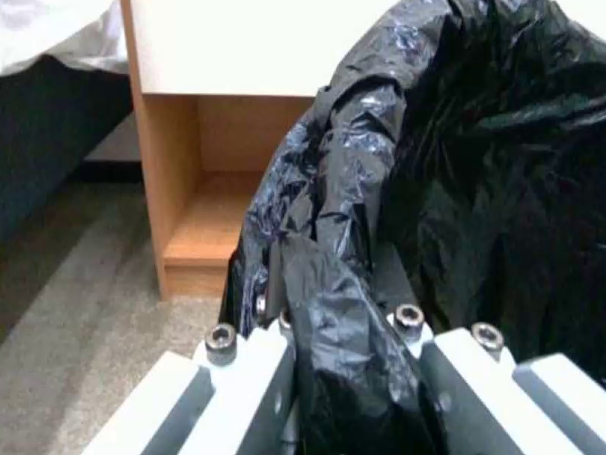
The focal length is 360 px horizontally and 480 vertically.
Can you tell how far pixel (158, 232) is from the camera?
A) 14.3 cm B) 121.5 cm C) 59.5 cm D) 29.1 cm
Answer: C) 59.5 cm
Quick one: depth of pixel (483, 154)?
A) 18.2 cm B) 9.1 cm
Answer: A) 18.2 cm
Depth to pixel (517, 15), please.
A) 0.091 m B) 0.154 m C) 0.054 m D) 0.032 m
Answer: B) 0.154 m
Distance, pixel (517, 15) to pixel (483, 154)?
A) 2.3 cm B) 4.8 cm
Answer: B) 4.8 cm
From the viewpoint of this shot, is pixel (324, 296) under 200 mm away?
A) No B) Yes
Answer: B) Yes
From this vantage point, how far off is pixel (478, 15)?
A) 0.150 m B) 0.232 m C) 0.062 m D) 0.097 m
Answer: A) 0.150 m
